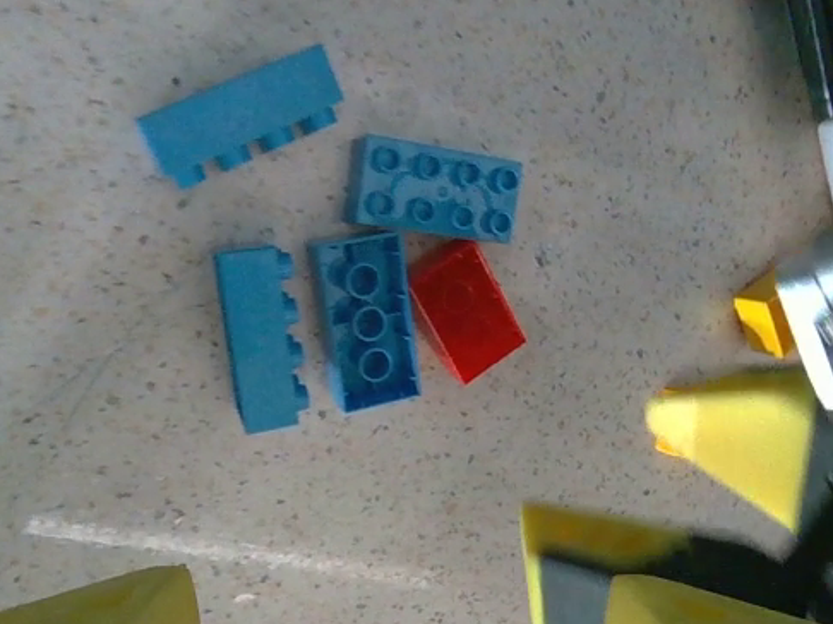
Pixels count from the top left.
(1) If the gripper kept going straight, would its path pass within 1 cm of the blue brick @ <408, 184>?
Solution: no
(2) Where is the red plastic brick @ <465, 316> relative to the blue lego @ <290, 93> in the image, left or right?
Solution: right
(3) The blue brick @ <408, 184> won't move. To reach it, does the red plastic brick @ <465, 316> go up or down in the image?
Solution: up
